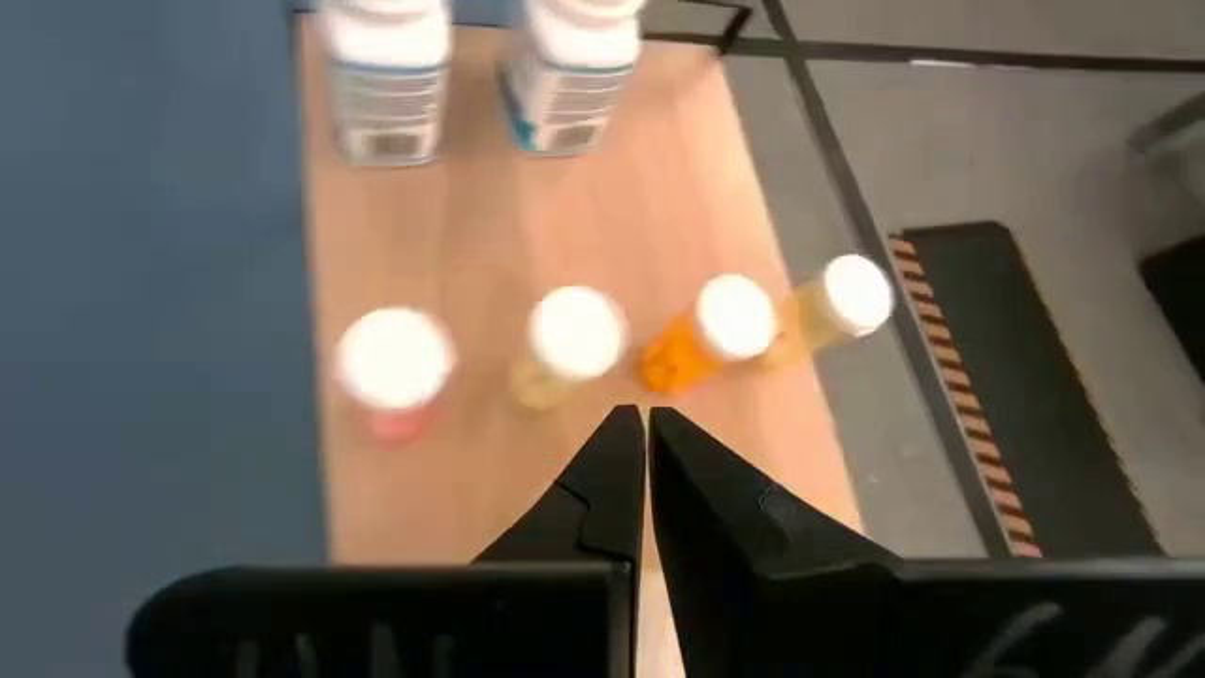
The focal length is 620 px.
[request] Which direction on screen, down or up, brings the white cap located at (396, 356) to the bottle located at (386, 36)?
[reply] Up
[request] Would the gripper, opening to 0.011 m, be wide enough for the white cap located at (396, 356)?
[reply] No
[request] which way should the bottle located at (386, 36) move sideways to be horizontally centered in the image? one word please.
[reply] Right
